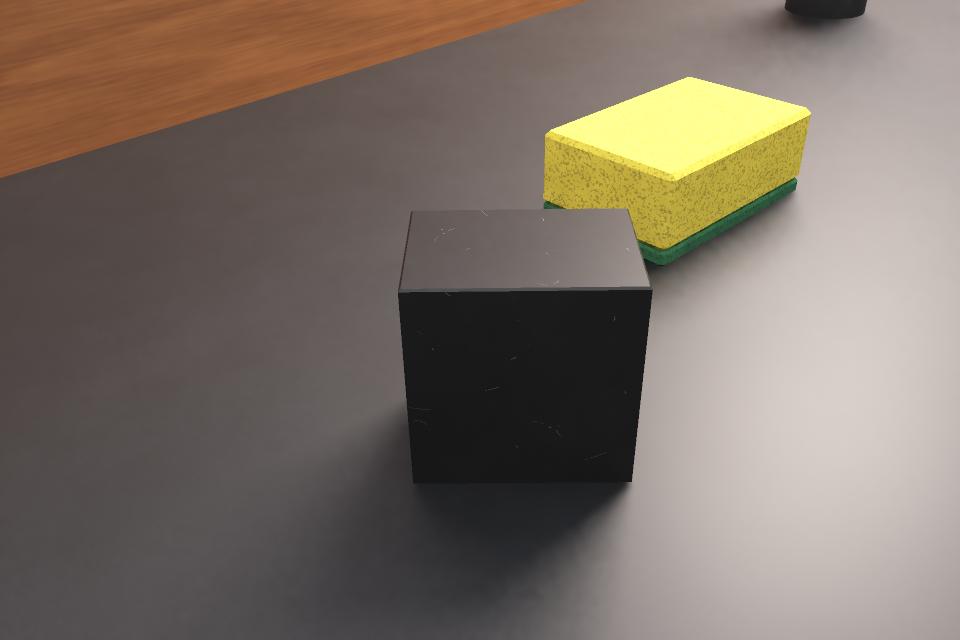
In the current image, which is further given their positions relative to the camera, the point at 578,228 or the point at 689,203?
the point at 689,203

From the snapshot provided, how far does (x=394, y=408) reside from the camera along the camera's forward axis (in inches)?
10.20

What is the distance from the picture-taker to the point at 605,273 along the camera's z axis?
0.203 m

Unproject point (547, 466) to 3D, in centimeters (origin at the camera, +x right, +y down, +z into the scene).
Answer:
(1.8, 3.8, 22.8)

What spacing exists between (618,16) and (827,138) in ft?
0.809

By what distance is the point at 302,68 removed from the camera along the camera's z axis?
634mm

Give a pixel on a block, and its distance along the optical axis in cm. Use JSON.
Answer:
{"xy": [523, 344], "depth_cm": 20.6}

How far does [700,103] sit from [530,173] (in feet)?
0.265

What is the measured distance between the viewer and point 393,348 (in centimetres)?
28.5

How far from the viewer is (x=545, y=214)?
0.229 m

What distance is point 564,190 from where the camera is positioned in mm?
347

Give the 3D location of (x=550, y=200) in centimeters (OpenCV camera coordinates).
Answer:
(2.9, -4.9, 35.6)

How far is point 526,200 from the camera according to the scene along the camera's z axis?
14.80 inches

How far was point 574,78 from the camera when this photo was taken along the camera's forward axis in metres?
0.512

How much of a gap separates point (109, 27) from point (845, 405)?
471 millimetres

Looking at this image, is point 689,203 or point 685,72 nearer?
point 689,203

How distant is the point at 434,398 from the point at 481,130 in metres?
0.257

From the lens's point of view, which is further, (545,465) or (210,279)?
(210,279)
